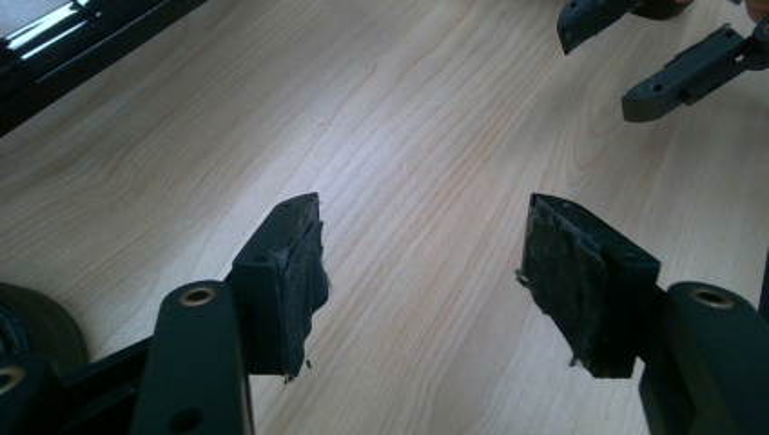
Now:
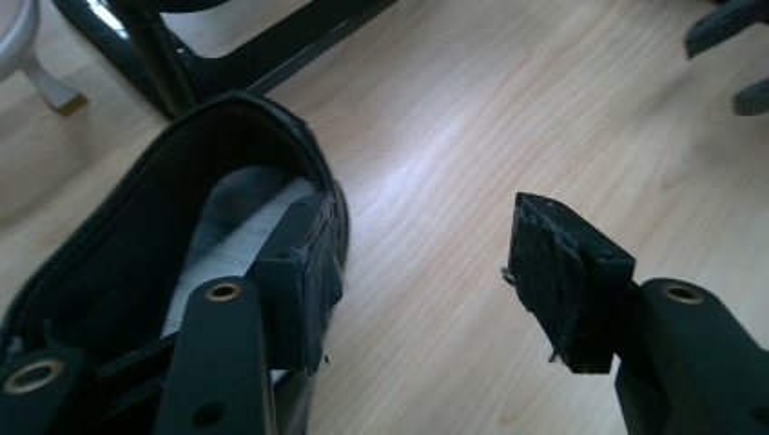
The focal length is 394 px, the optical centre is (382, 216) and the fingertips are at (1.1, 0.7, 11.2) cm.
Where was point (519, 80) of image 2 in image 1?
[361, 102]
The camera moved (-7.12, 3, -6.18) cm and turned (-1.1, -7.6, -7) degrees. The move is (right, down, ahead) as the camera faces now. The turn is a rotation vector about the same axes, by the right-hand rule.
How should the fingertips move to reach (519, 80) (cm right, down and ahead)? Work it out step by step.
In image 1: (361, 102)
Lens distortion: small
Without the rotation = (361, 102) rotated by (1.1, 7.6, 7) degrees = (428, 95)
Parallax in x = 428 − 519 = -91 px
Pixels from centre = 428 − 382 = 46 px
Depth = (focal length × move right − pixels from centre × move ahead) ÷ parallax = (394 × (-7.12) − 46 × (-6.18)) ÷ (-91) = (-2805.28 − (-284.28)) ÷ (-91) = -2521 ÷ (-91) = 27.7 cm
Right of the camera = (x − centre x) × depth ÷ focal length = (519 − 382) × 27.7 ÷ 394 = 9.6 cm
Down from the camera = (y − centre y) × depth ÷ focal length = (80 − 216) × 27.7 ÷ 394 = -9.6 cm
From the fingertips = (right, down, depth) − fingertips = (9.6, -9.6, 27.7) − (1.1, 0.7, 11.2) = (8.5, -10.3, 16.5) cm
If I closed now, would that point be between the fingertips? no
